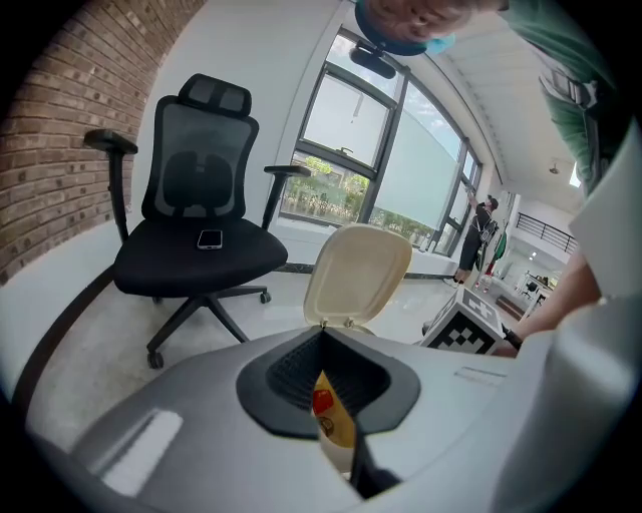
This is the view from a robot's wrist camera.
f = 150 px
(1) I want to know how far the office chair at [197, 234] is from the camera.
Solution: 0.436 meters
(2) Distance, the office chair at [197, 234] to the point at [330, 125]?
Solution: 1.371 meters
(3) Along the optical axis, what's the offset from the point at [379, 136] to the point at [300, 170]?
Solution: -0.794 meters
